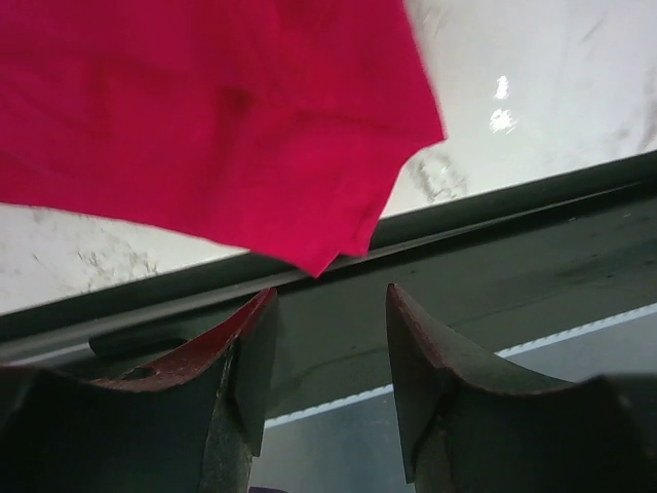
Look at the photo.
The red t-shirt at column 206, row 114: more than 100 mm from the lens or not? True or false?
Answer:
true
The surface at column 605, row 169 or the surface at column 102, row 204: which one is nearer the camera?
Answer:
the surface at column 102, row 204
What distance is the surface at column 71, row 238 from the camera at?
Answer:
194 mm
From this vantage point, how far off is the surface at column 133, row 432?
Answer:
50 mm
